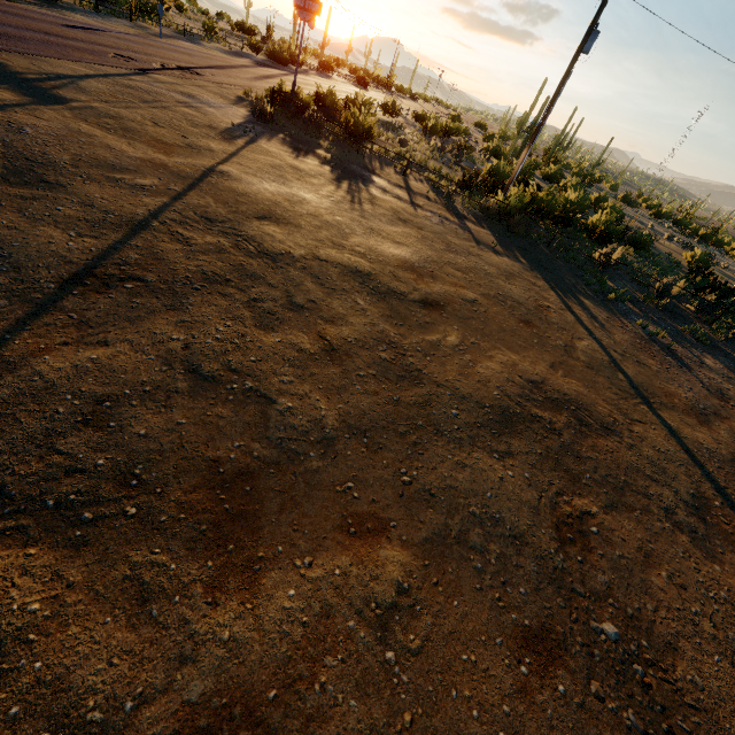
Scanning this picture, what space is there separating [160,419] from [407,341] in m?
4.12

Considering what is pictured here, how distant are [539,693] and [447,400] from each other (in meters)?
3.44

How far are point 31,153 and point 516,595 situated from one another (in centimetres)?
1055

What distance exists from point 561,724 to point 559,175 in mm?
52514

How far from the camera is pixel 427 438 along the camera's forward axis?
5020 mm

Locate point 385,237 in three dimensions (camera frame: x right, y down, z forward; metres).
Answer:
(0.49, -3.59, 10.11)

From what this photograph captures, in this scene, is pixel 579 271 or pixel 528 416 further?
pixel 579 271

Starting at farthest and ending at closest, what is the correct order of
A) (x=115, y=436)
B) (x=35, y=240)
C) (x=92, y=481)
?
(x=35, y=240) > (x=115, y=436) > (x=92, y=481)

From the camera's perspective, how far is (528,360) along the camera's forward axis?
25.1ft

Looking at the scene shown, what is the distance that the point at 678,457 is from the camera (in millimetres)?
6742

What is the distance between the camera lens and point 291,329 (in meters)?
5.79

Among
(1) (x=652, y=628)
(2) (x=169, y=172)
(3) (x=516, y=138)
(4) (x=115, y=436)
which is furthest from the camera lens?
(3) (x=516, y=138)

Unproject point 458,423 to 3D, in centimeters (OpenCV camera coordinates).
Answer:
(135, 82, 543)

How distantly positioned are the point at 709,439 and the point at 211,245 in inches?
424

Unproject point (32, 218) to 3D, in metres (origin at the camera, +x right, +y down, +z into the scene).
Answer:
(-5.09, -2.26, 5.59)

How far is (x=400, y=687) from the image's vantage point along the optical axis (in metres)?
2.89

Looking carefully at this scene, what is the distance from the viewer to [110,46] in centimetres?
1623

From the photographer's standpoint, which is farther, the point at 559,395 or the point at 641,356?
the point at 641,356

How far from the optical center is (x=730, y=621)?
4.38m

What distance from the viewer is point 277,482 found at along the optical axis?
3.84m

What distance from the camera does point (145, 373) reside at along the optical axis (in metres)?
4.23

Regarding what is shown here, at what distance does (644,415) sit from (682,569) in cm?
365

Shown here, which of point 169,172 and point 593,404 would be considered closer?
point 593,404
